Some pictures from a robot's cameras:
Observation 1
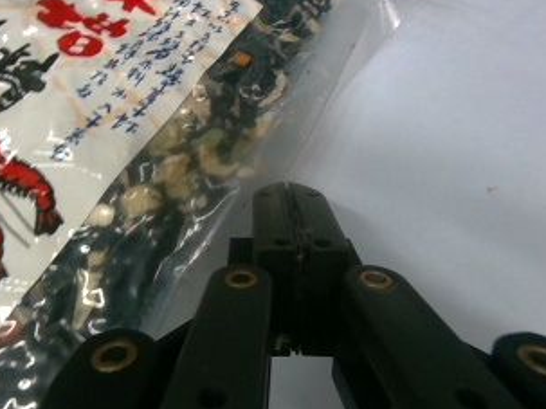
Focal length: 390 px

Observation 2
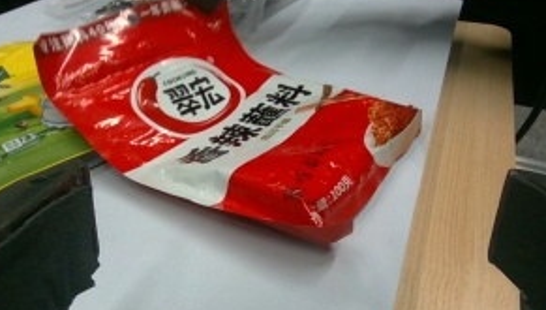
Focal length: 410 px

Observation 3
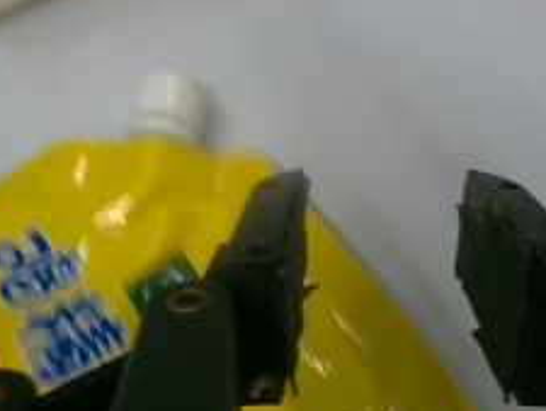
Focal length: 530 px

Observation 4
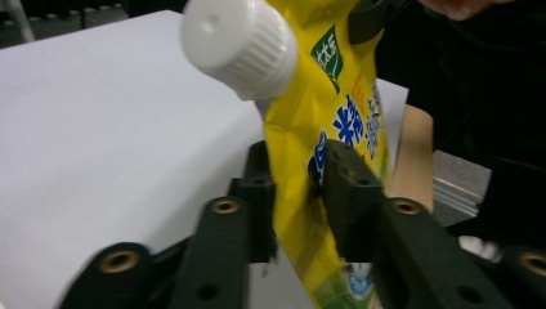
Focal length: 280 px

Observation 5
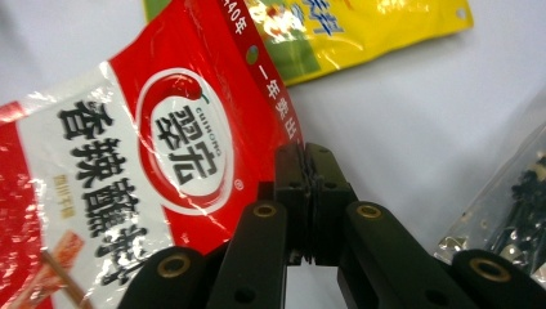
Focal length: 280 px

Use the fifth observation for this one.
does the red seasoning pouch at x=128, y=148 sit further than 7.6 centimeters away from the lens Yes
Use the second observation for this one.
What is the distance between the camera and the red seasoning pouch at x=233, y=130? Roughly 25.0 centimeters
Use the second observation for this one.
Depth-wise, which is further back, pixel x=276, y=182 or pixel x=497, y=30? Pixel x=497, y=30
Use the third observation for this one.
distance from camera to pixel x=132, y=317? Roughly 14.2 centimeters
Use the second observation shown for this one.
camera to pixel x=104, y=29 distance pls Roughly 26.6 centimeters
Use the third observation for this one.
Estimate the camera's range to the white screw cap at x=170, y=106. Roughly 17.2 centimeters
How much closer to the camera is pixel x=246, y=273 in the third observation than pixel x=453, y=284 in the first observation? 3.5 centimeters
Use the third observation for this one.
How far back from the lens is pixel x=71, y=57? Roughly 19.7 centimeters
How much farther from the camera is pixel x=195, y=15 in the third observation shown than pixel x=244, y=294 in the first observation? 13.0 centimeters
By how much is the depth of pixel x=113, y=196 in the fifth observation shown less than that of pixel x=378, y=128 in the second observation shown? 7.8 centimeters
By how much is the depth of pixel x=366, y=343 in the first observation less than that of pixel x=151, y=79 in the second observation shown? 21.0 centimeters
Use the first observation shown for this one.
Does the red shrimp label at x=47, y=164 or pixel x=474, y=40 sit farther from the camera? Pixel x=474, y=40
